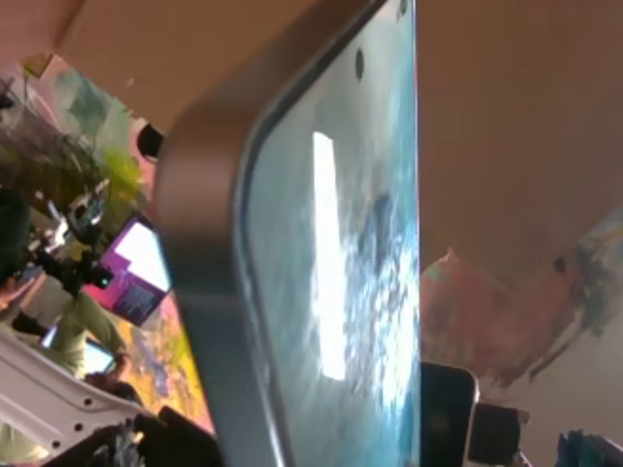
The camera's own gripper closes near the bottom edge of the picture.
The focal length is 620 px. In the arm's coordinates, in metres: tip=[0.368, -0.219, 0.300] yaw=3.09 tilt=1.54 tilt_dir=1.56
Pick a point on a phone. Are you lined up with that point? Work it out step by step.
Phone: at (286, 203)
Going straight down, the gripper lands at: (355, 458)
Offset right in the picture ≈ 0.035 m (as if seen from straight overhead; perspective puts the point's pixel left of the landing spot)
Offset up in the picture ≈ 0.023 m
Picture right, in the arm's axes = (cos(yaw), sin(yaw)) = (cos(3.09), sin(3.09)) = (-0.999, 0.052)
Picture up, in the arm's axes = (-sin(yaw), cos(yaw)) = (-0.052, -0.999)
Move = offset right × picture right + offset up × picture up = 0.035 × (-0.999, 0.052) + 0.023 × (-0.052, -0.999) = (-0.036, -0.021) m
Target = tip + move = (0.368, -0.219) + (-0.036, -0.021) = (0.332, -0.240) m
Distance to move = √((-0.036)² + (-0.021)²) = 0.042 m
Lined up (within 0.02 m)? 0.042 ≥ 0.02, so no
